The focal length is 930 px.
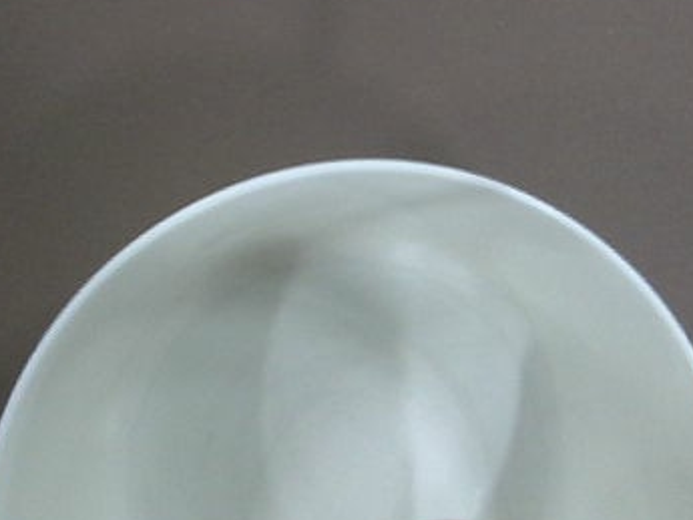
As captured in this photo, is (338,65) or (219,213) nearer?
(219,213)

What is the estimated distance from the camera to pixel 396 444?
18.9cm

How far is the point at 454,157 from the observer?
0.191 metres

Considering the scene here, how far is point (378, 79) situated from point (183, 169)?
0.142 ft

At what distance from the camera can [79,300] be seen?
0.475 feet

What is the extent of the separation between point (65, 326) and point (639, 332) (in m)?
0.096

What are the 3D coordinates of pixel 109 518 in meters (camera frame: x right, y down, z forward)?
(-0.044, 0.048, 0.176)

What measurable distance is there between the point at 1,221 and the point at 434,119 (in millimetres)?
88

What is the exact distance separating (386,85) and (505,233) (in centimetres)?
4.3

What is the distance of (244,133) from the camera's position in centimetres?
18.6

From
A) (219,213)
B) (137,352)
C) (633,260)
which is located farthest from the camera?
(633,260)

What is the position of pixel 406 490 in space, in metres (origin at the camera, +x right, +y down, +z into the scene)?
(0.012, 0.046, 0.190)

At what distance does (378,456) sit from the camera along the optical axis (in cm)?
18.9

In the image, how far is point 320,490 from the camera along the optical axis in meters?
0.187

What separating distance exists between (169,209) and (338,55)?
4.6 cm

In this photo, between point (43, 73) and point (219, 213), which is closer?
point (219, 213)

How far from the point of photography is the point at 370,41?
0.615 ft

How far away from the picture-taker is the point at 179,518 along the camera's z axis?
182mm

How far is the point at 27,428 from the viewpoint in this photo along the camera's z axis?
0.148 meters

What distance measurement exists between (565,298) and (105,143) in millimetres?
93

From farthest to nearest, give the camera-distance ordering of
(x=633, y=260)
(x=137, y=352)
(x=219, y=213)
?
(x=633, y=260) → (x=137, y=352) → (x=219, y=213)

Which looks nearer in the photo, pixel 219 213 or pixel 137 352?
pixel 219 213

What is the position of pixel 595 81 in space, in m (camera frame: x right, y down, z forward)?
(0.052, -0.037, 0.194)
